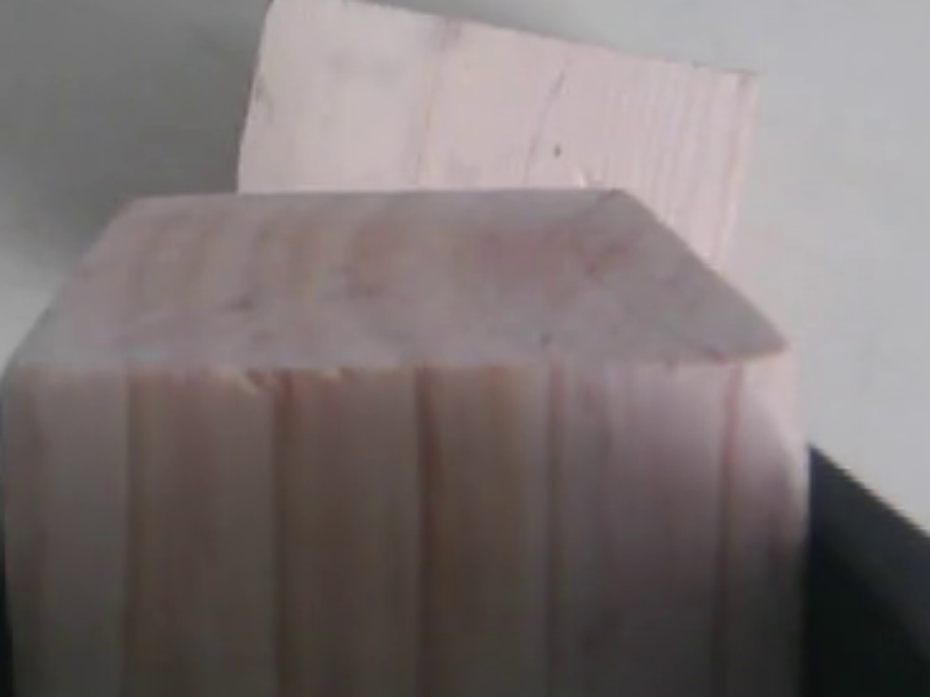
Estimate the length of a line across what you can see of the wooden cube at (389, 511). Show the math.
Physical size ≈ 5.8 cm
Endpoints: (3, 511), (804, 511)
Size in the image = 804 − 3 = 801 px
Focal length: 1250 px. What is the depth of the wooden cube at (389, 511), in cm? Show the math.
Distance = focal length × physical size ÷ size in the image = 1250 × 5.8 ÷ 801 = 9.1 cm
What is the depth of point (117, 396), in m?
0.089
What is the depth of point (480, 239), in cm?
12.6
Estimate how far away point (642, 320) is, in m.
0.099
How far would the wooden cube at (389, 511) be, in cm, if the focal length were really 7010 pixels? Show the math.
Distance = focal length × physical size ÷ size in the image = 7010 × 5.8 ÷ 801 = 50.8 cm
